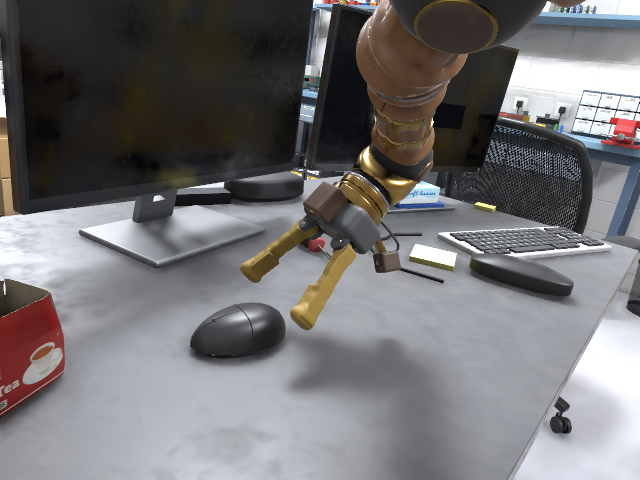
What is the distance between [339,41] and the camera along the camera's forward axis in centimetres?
93.0

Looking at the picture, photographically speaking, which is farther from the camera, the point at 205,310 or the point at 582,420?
the point at 582,420

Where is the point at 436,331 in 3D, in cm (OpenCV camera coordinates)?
(14.6, 11.4, 59.6)

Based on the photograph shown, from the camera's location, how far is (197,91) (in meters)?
0.69

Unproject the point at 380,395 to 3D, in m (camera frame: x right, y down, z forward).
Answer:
(0.058, 0.149, 0.458)

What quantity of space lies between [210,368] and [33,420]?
14.9 cm

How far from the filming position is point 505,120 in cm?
131.4

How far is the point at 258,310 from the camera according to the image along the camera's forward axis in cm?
50.4

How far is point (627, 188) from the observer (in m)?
2.31

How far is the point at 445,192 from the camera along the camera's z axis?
167.1 cm

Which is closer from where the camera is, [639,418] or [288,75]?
[288,75]

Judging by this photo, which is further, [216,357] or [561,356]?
[561,356]

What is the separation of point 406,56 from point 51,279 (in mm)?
504

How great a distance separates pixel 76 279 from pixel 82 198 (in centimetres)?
10.2

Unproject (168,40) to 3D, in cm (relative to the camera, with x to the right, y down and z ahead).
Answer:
(-19.8, -26.1, 62.2)

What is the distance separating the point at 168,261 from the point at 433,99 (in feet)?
1.44

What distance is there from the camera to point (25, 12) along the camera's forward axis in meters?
0.47

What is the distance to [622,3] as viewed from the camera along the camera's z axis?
275.4 cm

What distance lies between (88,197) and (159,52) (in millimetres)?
207

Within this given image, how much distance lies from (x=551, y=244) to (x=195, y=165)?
730mm

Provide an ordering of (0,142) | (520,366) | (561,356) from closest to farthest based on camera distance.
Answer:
(520,366), (561,356), (0,142)

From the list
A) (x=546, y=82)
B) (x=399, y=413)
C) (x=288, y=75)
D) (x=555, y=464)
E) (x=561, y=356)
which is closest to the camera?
(x=399, y=413)

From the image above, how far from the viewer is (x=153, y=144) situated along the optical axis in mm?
649
